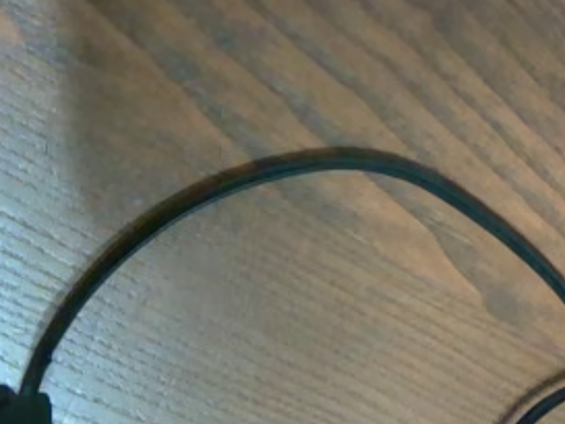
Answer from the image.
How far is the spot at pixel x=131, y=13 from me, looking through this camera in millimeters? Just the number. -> 179
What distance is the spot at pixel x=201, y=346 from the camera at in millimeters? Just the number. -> 204
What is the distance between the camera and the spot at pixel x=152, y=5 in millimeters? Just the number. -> 180
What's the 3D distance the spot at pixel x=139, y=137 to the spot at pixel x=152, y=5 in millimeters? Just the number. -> 35
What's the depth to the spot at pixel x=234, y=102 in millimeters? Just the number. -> 191
